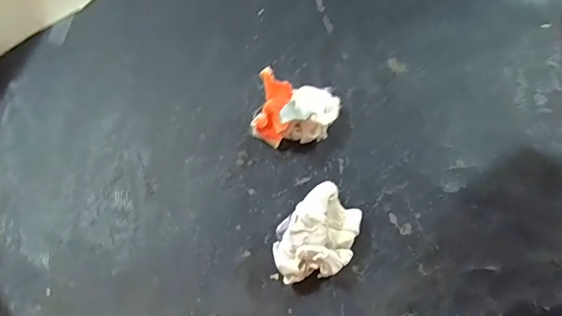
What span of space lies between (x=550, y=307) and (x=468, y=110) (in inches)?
6.11

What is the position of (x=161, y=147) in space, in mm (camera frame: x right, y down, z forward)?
(-93, -8, 351)

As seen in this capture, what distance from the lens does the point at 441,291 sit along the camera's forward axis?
1.057 feet

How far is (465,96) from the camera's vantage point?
364 mm

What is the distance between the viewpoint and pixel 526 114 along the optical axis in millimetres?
364

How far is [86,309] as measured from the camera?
311 millimetres

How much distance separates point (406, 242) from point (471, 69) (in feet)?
0.501

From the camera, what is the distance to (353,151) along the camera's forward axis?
35.0 centimetres

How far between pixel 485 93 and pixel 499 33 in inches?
2.11

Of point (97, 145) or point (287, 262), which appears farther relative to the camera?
point (97, 145)

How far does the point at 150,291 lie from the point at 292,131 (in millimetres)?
152

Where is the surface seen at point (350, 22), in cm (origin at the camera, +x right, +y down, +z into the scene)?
(5.9, -11.4, 37.9)

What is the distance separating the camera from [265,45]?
14.86 inches

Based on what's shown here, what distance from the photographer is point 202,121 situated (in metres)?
0.358

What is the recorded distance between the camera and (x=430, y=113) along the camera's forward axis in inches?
14.11

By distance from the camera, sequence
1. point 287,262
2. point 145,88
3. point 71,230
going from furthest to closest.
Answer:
point 145,88
point 71,230
point 287,262

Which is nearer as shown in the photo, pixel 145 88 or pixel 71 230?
pixel 71 230

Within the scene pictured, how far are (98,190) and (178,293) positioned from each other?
0.326ft

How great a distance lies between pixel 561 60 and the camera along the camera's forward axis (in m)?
0.366

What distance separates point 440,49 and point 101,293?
1.054ft

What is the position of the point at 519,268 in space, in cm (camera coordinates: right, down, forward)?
(17.2, 8.0, 32.6)

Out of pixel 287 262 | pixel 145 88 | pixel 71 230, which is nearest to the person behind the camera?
pixel 287 262
